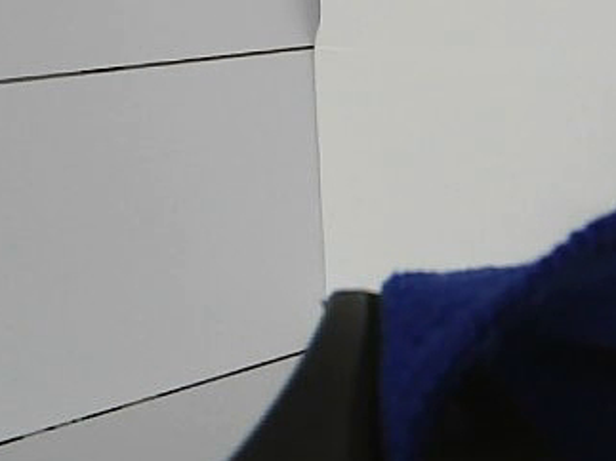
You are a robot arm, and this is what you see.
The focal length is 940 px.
Question: The spot at [571, 54] and the spot at [41, 178]: which of them is farther from the lens?
Options: the spot at [41, 178] | the spot at [571, 54]
Answer: the spot at [41, 178]

Question: I need to know: is the spot at [466, 265] nearer the camera than the spot at [327, 286] is?
Options: Yes | No
Answer: Yes

Question: how far away is the spot at [29, 181] from the spot at [466, 265]
Options: 89.1 cm | 48.8 cm
Answer: 48.8 cm

Question: Say the depth of the spot at [29, 181].
Options: 107.1 cm | 52.1 cm | 220.4 cm
Answer: 107.1 cm

Question: What's the z-distance of the spot at [332, 71] from the camera?
Options: 504.4 cm | 115.9 cm | 241.8 cm
Answer: 115.9 cm

Question: Tell me the distance from the viewpoint to the spot at [31, 185].
Options: 107.4 cm | 57.1 cm
Answer: 107.4 cm

